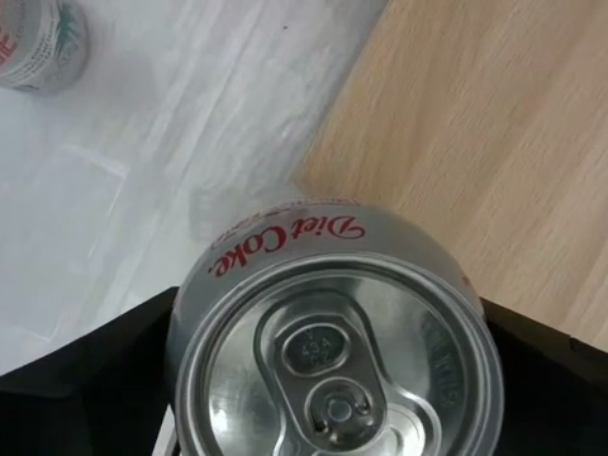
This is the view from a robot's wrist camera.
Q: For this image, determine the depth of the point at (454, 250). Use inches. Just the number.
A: 7.5
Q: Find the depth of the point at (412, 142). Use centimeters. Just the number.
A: 18.0
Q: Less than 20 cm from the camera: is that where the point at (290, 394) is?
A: yes
